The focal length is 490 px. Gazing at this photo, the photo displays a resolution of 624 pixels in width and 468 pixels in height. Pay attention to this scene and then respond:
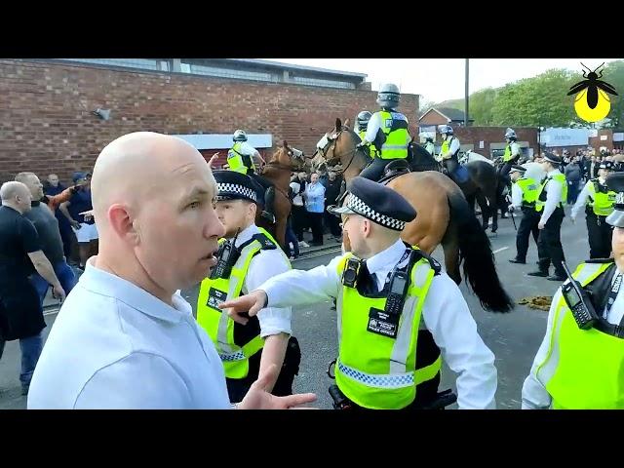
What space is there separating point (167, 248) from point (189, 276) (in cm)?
9

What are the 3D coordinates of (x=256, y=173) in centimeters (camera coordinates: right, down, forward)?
(-92, -102, 819)

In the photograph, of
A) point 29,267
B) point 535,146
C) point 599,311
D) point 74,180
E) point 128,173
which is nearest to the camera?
point 128,173

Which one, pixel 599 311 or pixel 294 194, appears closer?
pixel 599 311

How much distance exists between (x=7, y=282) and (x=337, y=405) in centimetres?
323

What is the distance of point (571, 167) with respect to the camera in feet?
51.4

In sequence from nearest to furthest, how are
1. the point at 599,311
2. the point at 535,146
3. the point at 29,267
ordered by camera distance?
the point at 599,311
the point at 29,267
the point at 535,146

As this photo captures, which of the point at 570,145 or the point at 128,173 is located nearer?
the point at 128,173

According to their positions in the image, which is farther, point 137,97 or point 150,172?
point 137,97

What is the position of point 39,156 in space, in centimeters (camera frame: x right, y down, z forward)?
(-503, -143, 901)

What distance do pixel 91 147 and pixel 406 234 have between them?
7.40 m

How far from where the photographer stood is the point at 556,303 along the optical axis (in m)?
1.89

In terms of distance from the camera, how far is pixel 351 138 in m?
6.51

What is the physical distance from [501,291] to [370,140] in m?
2.22

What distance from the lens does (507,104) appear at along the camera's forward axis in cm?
1653

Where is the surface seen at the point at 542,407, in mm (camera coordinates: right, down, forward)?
(916, 687, 1937)

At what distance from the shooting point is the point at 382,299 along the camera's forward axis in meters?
1.87

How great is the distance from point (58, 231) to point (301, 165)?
3.99m

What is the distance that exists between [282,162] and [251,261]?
5589 millimetres

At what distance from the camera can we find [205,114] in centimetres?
1141

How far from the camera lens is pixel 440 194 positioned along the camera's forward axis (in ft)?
16.0

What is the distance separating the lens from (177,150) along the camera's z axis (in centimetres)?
94

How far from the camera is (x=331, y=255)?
370 inches
